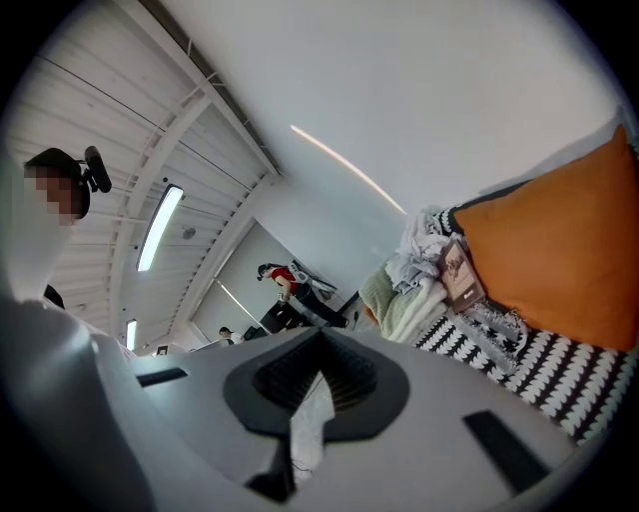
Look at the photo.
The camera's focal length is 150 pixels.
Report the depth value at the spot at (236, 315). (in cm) Roughly 285.4 centimetres.
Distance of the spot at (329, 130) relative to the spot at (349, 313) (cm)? Roughly 227.5 centimetres.
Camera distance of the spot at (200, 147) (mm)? Close to 1214 millimetres.
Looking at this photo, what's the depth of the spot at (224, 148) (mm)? I'd say 1485 millimetres.
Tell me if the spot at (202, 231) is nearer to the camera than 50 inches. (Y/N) N
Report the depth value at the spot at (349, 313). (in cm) I'd estimate 224.3 centimetres.
